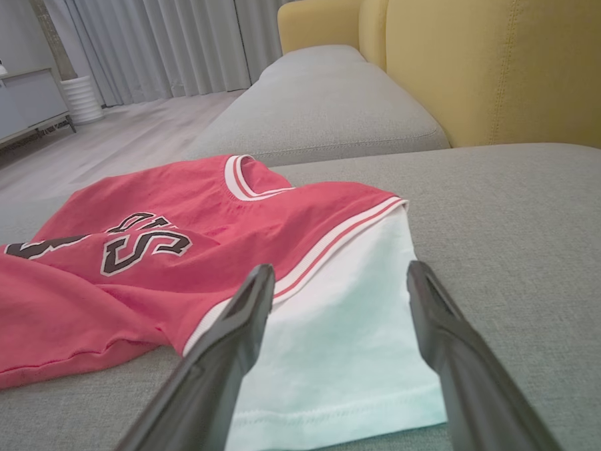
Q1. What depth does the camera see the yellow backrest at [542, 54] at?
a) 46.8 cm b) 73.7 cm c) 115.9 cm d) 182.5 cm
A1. a)

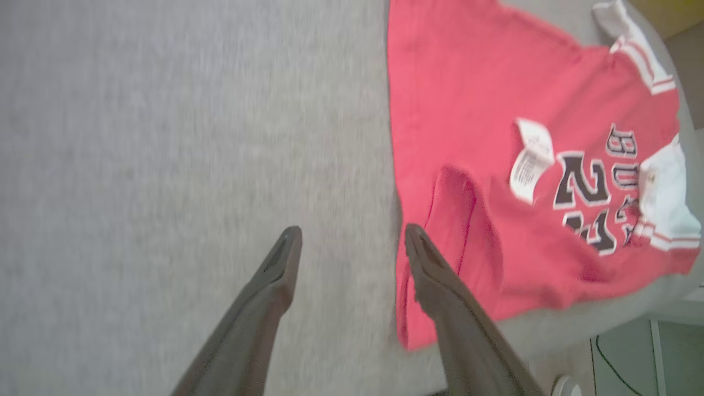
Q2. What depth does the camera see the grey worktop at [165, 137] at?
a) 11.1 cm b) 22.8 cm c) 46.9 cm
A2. a)

